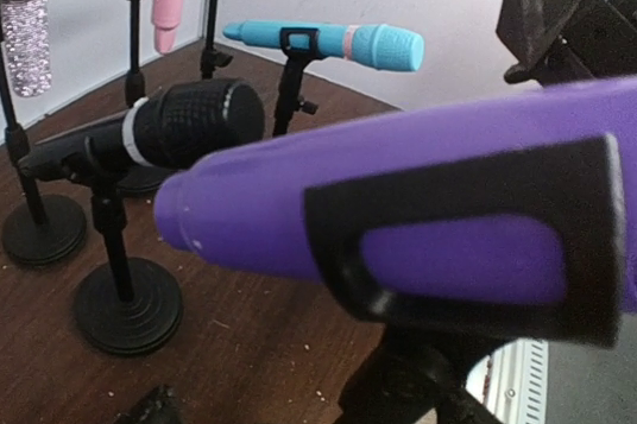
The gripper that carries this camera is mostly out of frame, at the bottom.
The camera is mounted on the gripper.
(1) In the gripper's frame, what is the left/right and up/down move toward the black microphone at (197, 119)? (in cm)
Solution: 5.0 cm left, 5.0 cm up
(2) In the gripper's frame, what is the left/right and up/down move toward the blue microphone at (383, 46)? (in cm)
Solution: 6.5 cm right, 7.5 cm up
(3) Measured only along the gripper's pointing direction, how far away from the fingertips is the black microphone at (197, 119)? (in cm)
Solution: 10.8 cm
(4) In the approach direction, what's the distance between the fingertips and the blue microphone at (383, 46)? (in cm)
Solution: 30.0 cm
